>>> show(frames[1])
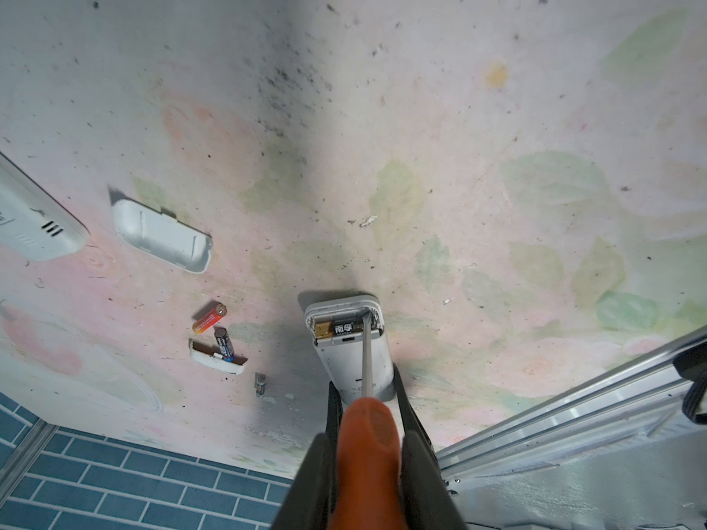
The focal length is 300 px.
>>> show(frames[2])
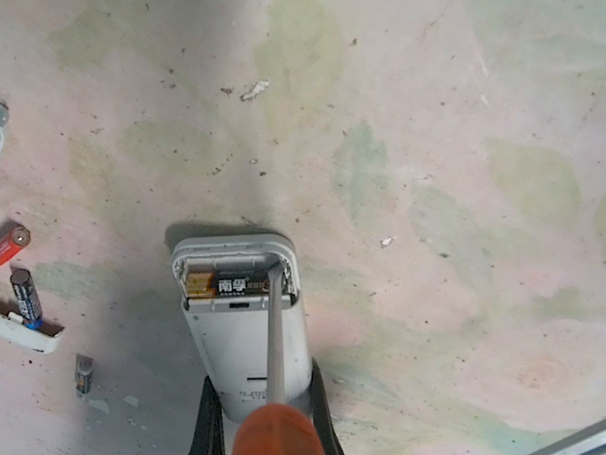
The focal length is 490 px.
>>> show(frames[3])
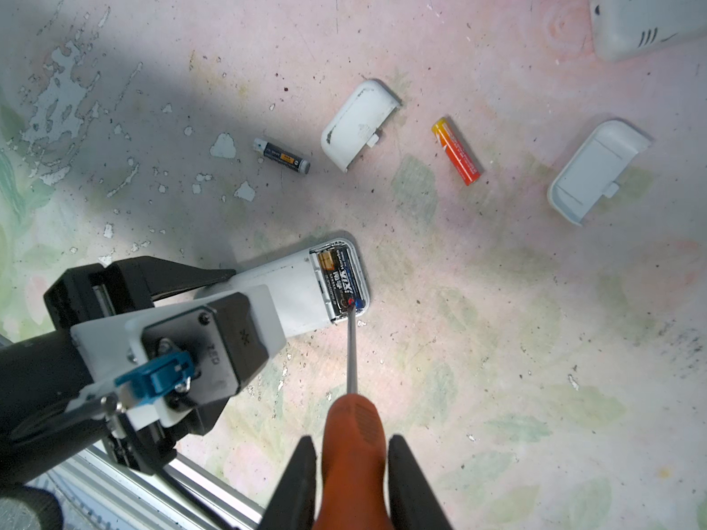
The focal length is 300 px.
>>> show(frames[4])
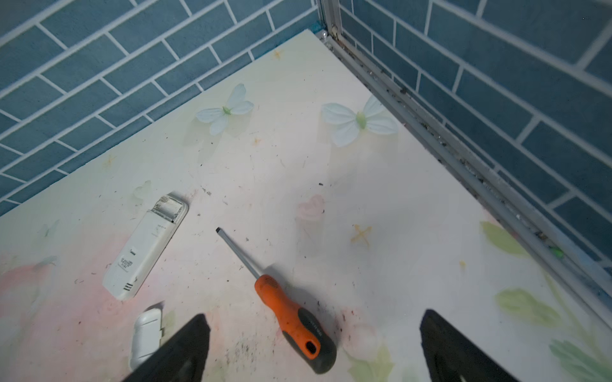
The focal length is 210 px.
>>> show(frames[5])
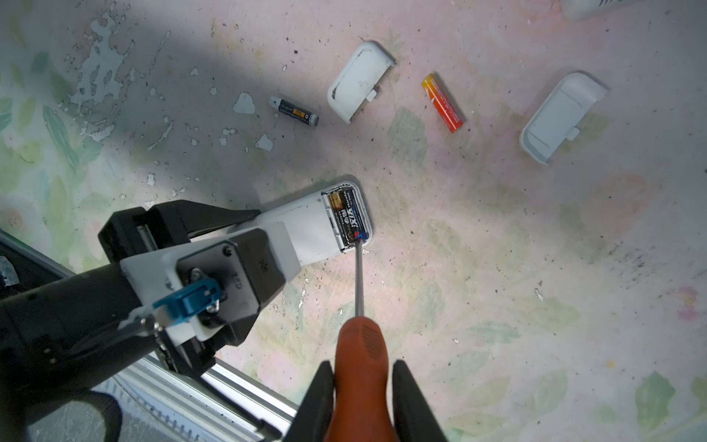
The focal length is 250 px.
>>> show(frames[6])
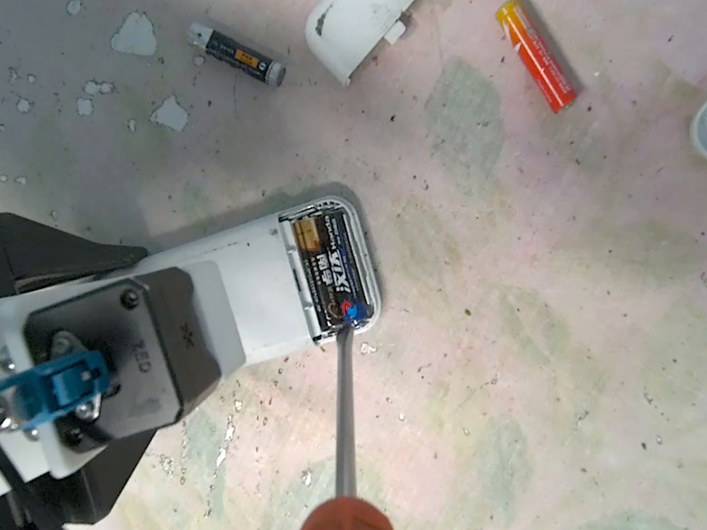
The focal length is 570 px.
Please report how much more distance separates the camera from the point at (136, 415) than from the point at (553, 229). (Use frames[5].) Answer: 11.7 cm
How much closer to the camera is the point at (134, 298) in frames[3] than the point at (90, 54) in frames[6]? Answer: 10.5 cm
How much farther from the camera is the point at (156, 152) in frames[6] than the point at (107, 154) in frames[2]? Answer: 6.3 cm
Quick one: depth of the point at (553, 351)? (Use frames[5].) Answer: 21.7 cm
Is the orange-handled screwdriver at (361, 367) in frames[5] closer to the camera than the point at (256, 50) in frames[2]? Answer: yep
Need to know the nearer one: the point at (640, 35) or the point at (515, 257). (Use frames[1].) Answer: the point at (640, 35)
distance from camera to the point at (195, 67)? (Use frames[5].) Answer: 22.4 cm
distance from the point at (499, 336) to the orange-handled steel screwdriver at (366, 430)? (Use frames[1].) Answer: 16.9 cm
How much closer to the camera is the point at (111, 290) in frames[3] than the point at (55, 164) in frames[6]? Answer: 11.2 cm
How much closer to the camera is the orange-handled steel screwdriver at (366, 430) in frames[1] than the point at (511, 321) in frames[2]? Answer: 13.9 cm
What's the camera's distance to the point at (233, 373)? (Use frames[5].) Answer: 28.2 cm
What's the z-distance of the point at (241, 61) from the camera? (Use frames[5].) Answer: 21.6 cm
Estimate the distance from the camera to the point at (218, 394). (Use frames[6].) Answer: 26.2 cm
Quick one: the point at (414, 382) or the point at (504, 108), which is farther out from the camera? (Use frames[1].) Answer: the point at (414, 382)
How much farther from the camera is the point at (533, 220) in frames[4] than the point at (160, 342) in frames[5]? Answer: 10.1 cm
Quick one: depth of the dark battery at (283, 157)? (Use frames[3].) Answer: 21.7 cm
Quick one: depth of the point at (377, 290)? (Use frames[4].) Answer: 21.4 cm
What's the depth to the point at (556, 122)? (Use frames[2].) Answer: 15.6 cm
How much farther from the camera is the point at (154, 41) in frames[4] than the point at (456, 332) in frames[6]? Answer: 12.8 cm
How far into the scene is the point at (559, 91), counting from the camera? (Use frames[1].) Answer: 11.3 cm
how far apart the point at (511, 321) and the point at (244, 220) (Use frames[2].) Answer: 12.3 cm
